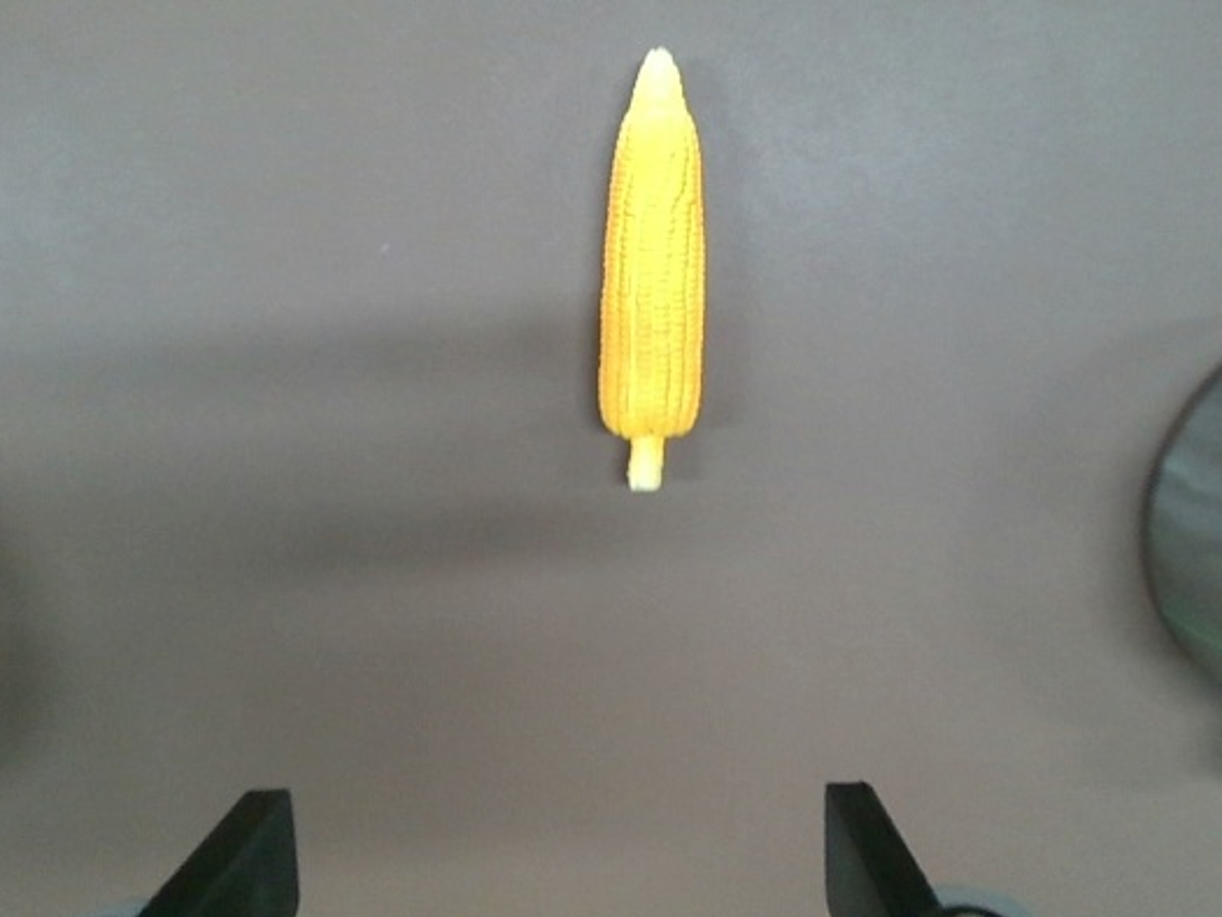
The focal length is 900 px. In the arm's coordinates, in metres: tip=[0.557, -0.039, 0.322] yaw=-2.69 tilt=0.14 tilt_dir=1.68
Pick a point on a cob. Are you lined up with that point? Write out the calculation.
Cob: at (655, 208)
Where the gripper would land: (622, 445)
Offset right in the image ≈ 0.016 m
Offset up in the image ≈ 0.112 m
Image right, in the arm's axes = (cos(yaw), sin(yaw)) = (cos(-2.69), sin(-2.69)) = (-0.900, -0.436)
Image up, in the arm's axes = (-sin(yaw), cos(yaw)) = (0.436, -0.900)
Move = offset right × image right + offset up × image up = 0.016 × (-0.900, -0.436) + 0.112 × (0.436, -0.900) = (0.034, -0.108) m
New position = tip + move = (0.557, -0.039) + (0.034, -0.108) = (0.591, -0.147) m
Distance to move = √(0.034² + (-0.108)²) = 0.113 m
Lined up (within 0.02 m)? 0.113 ≥ 0.02, so no
